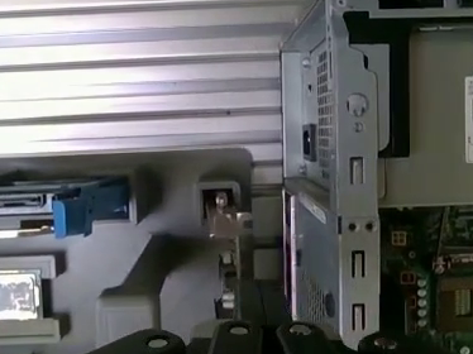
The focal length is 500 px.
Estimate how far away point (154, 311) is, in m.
0.23
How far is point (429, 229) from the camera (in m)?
0.36
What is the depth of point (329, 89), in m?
0.21
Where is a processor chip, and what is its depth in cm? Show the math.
Pixel: (13, 288)
Opposite edges: (15, 270), (16, 319)
Apparent size = √((16 - 15)² + (319 - 270)²) = 49 px
True size ≈ 3.6 cm
Distance = focal length · true size / apparent size = 500 · 3.6 / 49 = 36.7 cm
